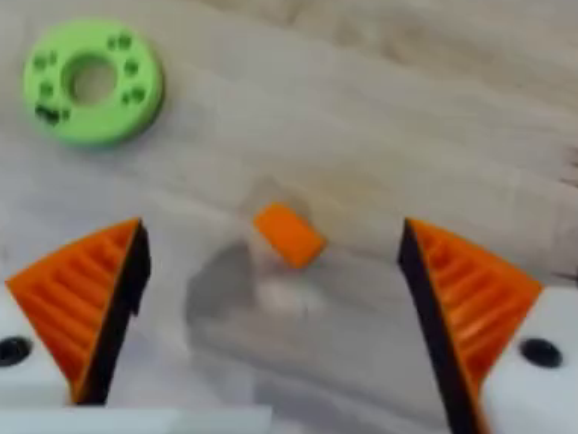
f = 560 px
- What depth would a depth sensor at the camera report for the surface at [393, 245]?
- 14.6 in
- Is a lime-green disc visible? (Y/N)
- Y
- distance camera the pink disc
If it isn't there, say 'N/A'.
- N/A
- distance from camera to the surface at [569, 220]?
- 14.8 in
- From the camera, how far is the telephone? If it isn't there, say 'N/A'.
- N/A
